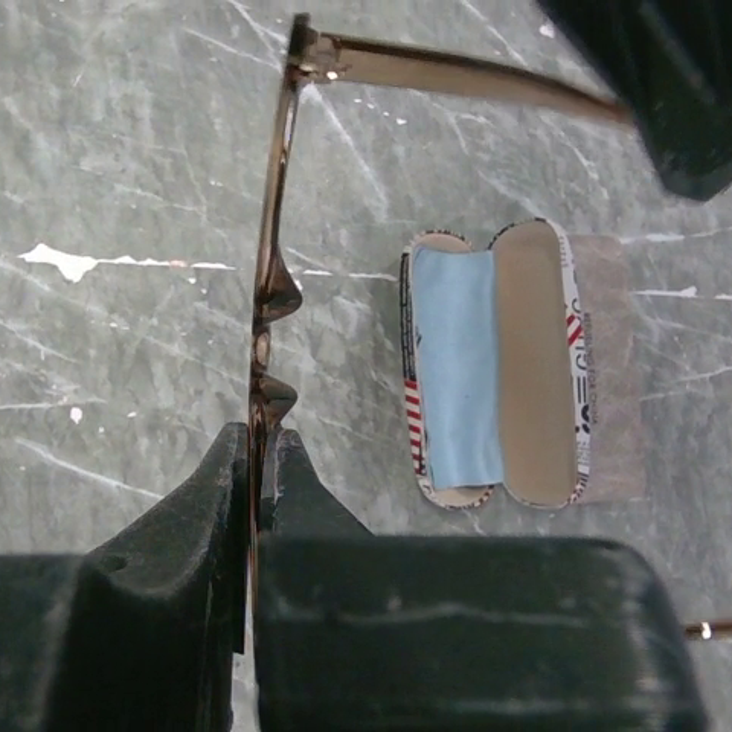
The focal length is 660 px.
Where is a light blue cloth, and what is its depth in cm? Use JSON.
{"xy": [456, 349], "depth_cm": 39.1}
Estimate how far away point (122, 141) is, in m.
0.372
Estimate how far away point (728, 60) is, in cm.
11.8
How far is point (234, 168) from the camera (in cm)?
38.7
